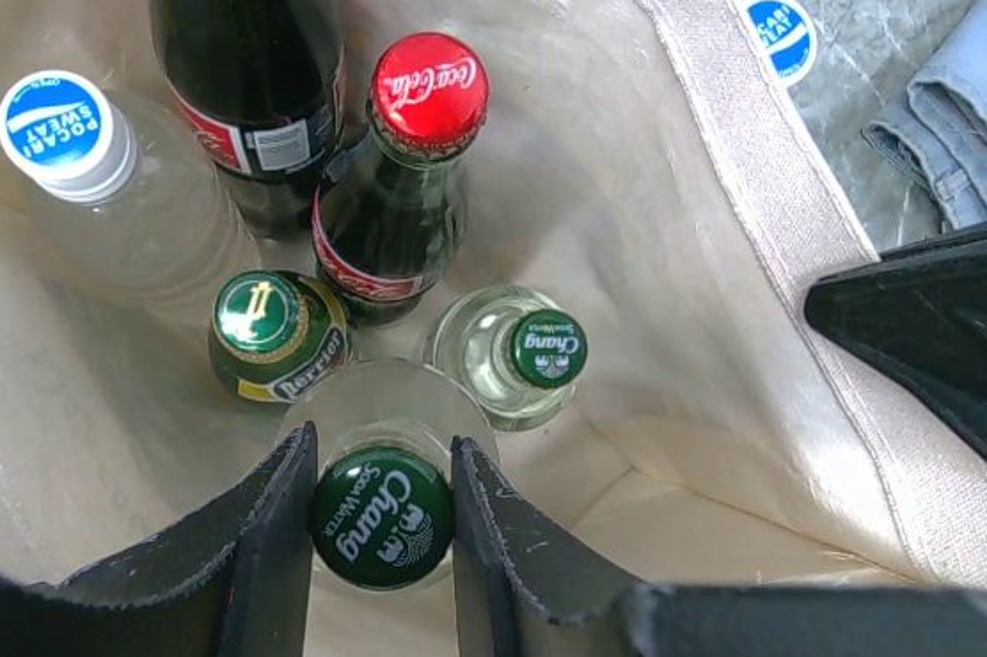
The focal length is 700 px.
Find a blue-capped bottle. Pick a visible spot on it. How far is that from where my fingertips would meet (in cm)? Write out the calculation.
Where the fingertips would meet: pixel (388, 449), depth ≈ 14.9 cm
Blue-capped bottle: pixel (128, 197), depth ≈ 21.4 cm
Ahead = object depth − fingertip depth = 21.4 − 14.9 = 6.5 cm
Right of the fingertips ≈ -8.3 cm
Down from the fingertips ≈ -7.0 cm
Straight-line distance = √(ahead² + right² + down²) = √(6.5² + (-8.3)² + (-7.0)²) = 12.7 cm
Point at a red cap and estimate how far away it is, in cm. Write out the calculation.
Position in the image: (428, 82)
Edge pixels: (418, 152), (442, 34)
Apparent size = √((442 − 418)² + (152 − 34)²) = 120 px
Physical size ≈ 2.7 cm
Depth = focal length × physical size / apparent size = 700 × 2.7 / 120 = 15.8 cm
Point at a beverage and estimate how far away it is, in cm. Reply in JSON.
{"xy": [503, 343], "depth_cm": 25.0}
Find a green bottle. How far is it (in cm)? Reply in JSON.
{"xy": [279, 331], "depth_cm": 20.6}
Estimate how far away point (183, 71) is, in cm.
20.9
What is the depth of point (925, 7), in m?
0.45
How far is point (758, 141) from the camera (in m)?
0.17
